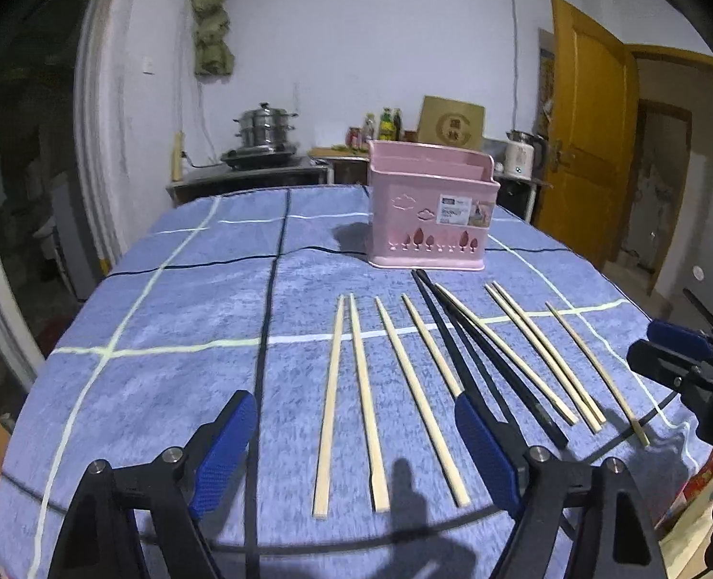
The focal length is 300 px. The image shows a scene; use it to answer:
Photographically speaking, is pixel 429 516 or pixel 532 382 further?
pixel 532 382

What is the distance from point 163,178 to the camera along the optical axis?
3.389 feet

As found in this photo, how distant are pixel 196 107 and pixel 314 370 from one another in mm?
1640

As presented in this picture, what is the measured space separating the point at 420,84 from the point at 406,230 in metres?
1.546

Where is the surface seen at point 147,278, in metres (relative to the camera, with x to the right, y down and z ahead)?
(-0.264, -0.020, 0.306)

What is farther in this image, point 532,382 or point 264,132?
point 264,132

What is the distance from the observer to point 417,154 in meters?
0.359

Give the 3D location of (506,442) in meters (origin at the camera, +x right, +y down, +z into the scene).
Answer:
(0.044, 0.043, 0.069)

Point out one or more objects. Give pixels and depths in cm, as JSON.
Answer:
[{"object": "pink plastic basket", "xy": [430, 213], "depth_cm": 31.0}, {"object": "tablecloth", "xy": [178, 324], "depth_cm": 23.5}]

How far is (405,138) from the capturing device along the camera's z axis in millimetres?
1479

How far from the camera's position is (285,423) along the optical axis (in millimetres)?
161

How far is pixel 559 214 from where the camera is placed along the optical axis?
4.476ft

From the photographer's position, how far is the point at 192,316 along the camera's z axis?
0.245 meters

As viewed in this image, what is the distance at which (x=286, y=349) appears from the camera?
0.217 meters

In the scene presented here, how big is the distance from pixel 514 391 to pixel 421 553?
133mm

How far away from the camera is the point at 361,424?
164mm

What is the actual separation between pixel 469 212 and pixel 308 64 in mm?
1569

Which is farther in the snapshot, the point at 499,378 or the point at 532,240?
the point at 532,240
